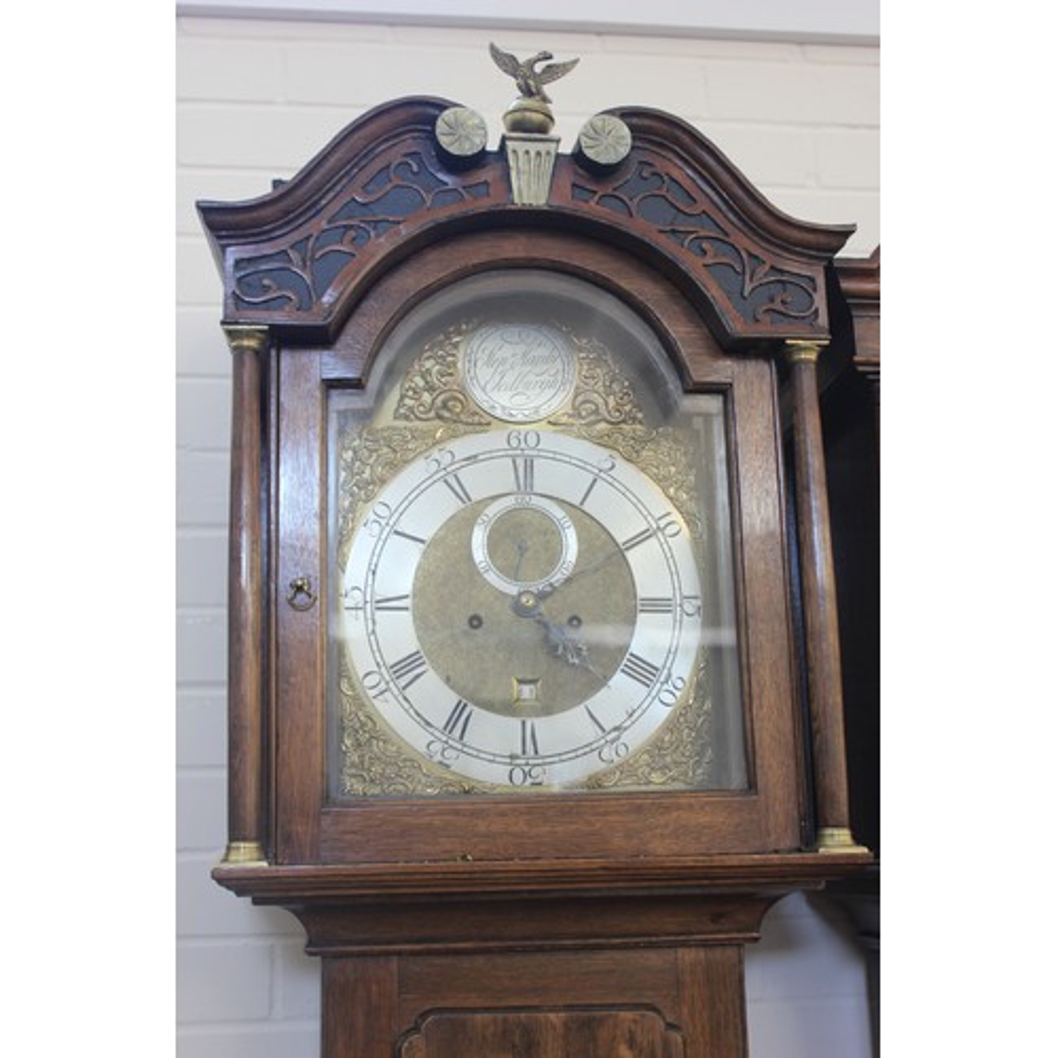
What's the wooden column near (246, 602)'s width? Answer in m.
About 0.026 meters.
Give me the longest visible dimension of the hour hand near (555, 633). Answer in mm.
About 99 millimeters.
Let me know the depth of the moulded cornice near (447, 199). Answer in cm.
About 171.5 centimeters.
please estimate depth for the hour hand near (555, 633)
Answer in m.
About 1.705 meters.
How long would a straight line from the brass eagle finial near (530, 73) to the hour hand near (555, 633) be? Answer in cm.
About 46.3 centimeters.
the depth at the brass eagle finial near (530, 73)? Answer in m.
About 1.735 meters.
